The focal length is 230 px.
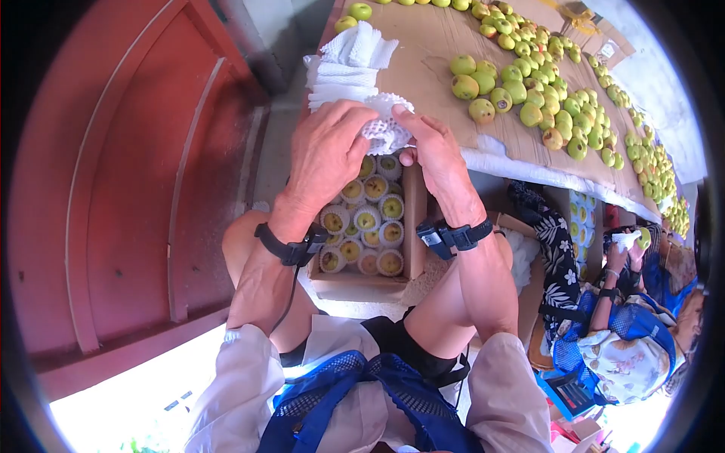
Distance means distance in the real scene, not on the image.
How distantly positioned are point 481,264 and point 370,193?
0.45 meters

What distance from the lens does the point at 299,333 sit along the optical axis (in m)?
0.41

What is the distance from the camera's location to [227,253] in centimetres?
33.5

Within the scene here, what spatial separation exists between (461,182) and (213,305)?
2.416 feet

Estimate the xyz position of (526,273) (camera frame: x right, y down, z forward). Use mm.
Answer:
(578, 135, 645)

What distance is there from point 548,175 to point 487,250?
0.35m

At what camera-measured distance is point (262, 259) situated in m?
0.29

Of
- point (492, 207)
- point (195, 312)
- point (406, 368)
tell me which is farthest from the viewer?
point (492, 207)

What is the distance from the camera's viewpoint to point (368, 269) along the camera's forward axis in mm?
700

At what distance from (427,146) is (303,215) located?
0.17m

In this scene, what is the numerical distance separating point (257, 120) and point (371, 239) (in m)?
0.67

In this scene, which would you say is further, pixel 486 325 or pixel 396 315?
pixel 396 315

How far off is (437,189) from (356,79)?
30.8 centimetres

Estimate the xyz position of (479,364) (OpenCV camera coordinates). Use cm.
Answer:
(17.5, 19.1, 26.8)

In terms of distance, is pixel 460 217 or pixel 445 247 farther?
pixel 445 247

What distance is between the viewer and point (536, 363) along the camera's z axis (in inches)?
21.29

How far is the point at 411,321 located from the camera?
0.47 m

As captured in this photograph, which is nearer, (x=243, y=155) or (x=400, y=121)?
(x=400, y=121)

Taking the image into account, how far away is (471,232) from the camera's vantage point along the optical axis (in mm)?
274

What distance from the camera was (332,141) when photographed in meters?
0.23

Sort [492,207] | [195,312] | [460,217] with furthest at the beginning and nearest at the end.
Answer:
[492,207] → [195,312] → [460,217]

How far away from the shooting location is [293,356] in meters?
0.41

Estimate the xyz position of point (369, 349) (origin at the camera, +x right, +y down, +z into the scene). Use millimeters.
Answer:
(20, 248, 455)
